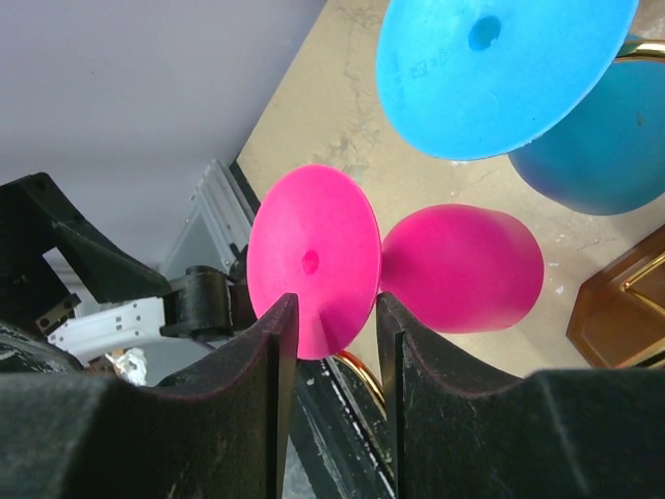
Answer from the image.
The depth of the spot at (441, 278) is 20.2 centimeters.
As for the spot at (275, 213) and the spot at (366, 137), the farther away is the spot at (366, 137).
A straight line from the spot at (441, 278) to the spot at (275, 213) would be 8.8 centimeters long.
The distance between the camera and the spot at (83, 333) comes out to 50.0 centimeters.
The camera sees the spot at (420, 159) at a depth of 44.0 centimeters.
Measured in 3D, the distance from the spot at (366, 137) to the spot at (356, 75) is 8.6 centimeters.
